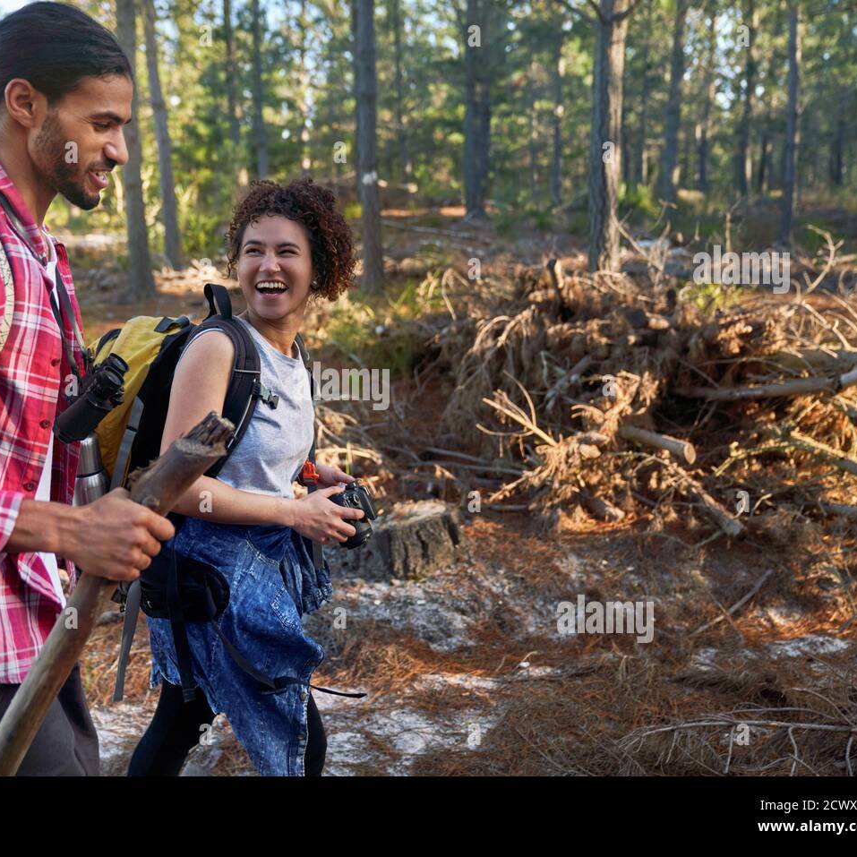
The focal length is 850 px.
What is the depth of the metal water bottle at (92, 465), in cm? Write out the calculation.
Opposite edges: (93, 433), (87, 504)
Physical size ≈ 15.9 cm
Size in pixels = √((93 − 87)² + (504 − 433)²) = 71 px
Depth = focal length × physical size / size in pixels = 850 × 15.9 / 71 = 190.4 cm
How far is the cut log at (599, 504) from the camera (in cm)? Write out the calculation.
Opposite edges: (578, 493), (624, 517)
Physical size ≈ 36.1 cm
Size in pixels = √((624 − 578)² + (517 − 493)²) = 52 px
Depth = focal length × physical size / size in pixels = 850 × 36.1 / 52 = 590.1 cm
